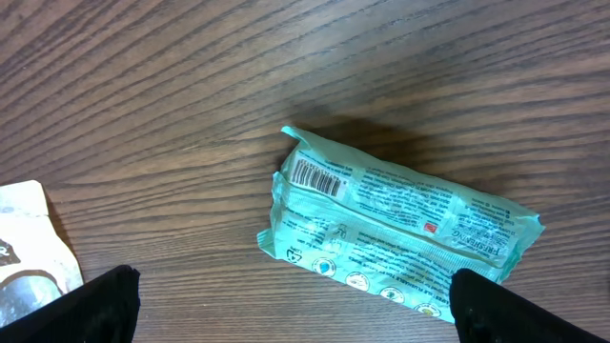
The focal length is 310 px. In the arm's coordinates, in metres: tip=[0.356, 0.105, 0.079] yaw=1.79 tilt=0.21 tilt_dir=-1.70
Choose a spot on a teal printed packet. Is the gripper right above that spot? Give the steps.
Teal printed packet: at (379, 225)
Going straight down, the gripper lands at: (326, 199)
Error right in the picture ≈ 0.025 m
Error up in the picture ≈ -0.010 m
Picture right, in the arm's axes = (cos(yaw), sin(yaw)) = (cos(1.79), sin(1.79)) = (-0.217, 0.976)
Picture up, in the arm's axes = (-sin(yaw), cos(yaw)) = (-0.976, -0.217)
Move = error right · picture right + error up · picture up = 0.025 · (-0.217, 0.976) + (-0.010) · (-0.976, -0.217) = (0.004, 0.027) m
Target = tip + move = (0.356, 0.105) + (0.004, 0.027) = (0.360, 0.132) m
Length of the move = √(0.004² + 0.027²) = 0.027 m
Lined up (within 0.02 m)? 0.027 ≥ 0.02, so no
